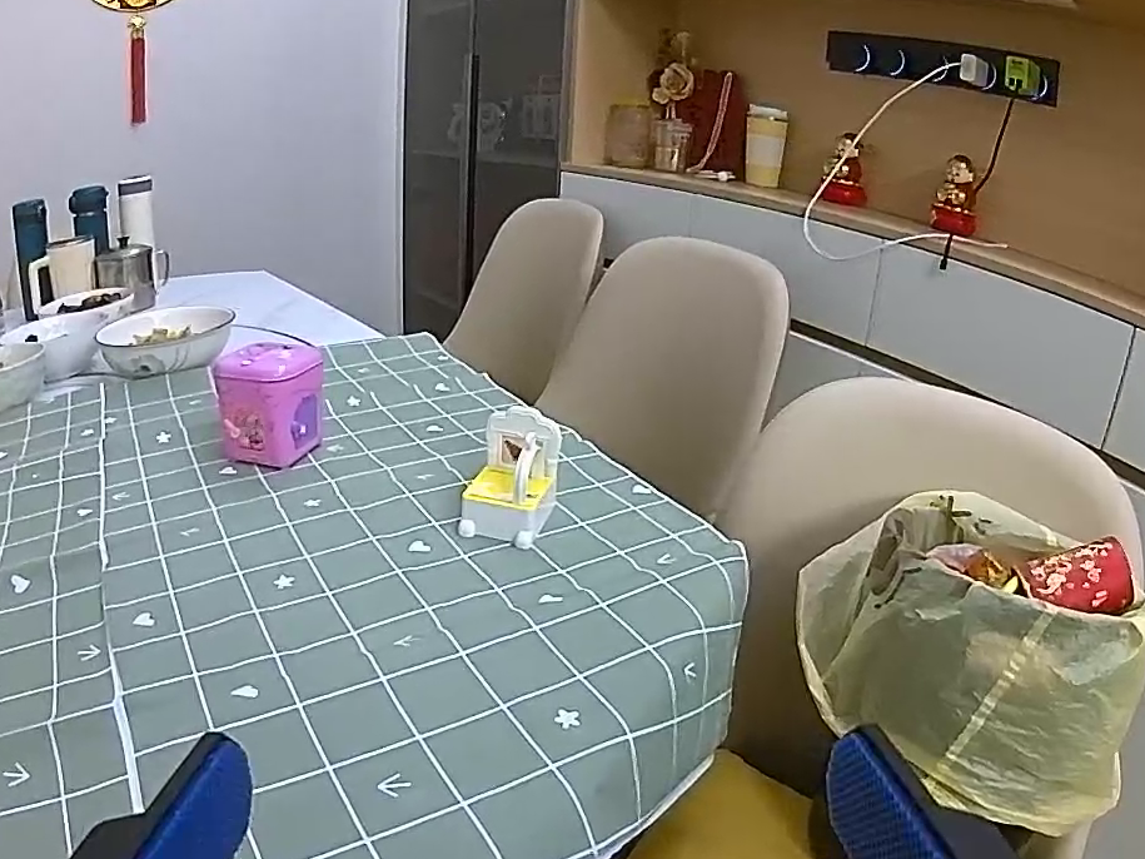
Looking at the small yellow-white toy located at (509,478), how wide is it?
0.061 m
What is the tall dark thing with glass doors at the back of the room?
A cabinet
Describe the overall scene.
This is an indoor dining area with a table partly covered by a patterned cloth and several chairs along one side. Dishes and drink containers stand at the far end of the table. Behind the chairs, a built-in shelf holds decorations, and charging cables hang from a power strip on the wall.
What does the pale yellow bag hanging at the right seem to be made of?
It seems to be made of thin plastic.
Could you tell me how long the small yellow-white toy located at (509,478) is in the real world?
0.099 m
